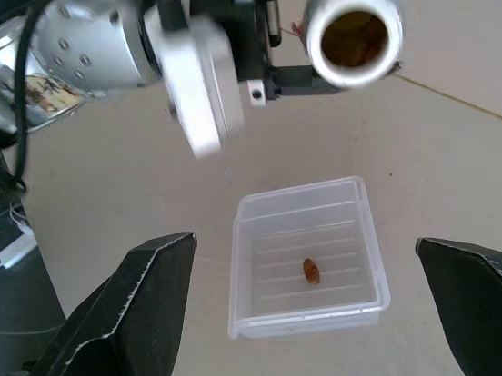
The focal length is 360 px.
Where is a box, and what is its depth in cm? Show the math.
Location: (274, 288)
Edge pixels: (232, 267), (377, 249)
Size in pixels = √((377 − 232)² + (267 − 249)²) = 146 px
Actual size ≈ 11.0 cm
Distance from the camera = focal length × actual size / size in pixels = 360 × 11.0 / 146 = 27.1 cm
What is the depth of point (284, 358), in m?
0.241
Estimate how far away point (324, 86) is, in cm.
20.3
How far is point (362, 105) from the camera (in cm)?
35.8
